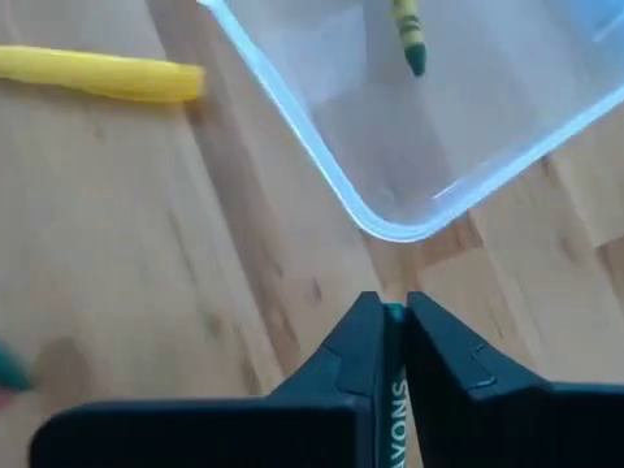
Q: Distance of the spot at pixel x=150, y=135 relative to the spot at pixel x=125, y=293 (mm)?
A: 56 mm
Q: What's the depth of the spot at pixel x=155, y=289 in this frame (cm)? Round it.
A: 15 cm
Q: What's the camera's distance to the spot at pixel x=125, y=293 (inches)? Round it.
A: 6 in
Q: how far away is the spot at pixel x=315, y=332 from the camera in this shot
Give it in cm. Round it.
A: 15 cm
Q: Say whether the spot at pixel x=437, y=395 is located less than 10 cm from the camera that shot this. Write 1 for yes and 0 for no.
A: 1
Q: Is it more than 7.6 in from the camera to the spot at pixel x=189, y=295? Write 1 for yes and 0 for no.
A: 0
